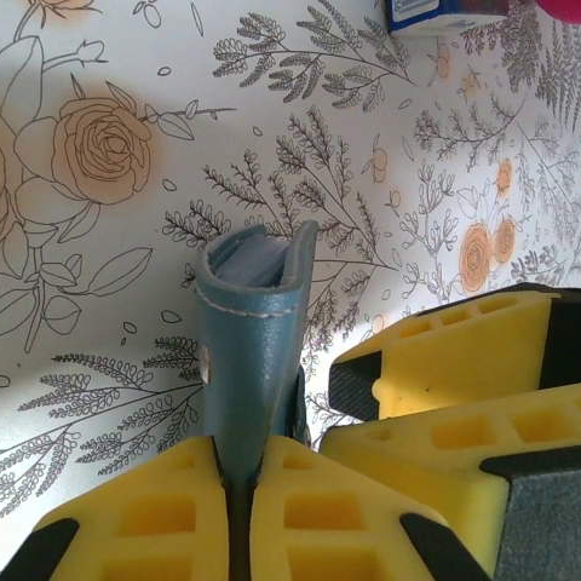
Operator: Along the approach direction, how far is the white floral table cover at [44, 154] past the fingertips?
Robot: 42 mm
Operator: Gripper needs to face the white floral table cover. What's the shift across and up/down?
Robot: 45 mm to the left and 53 mm up
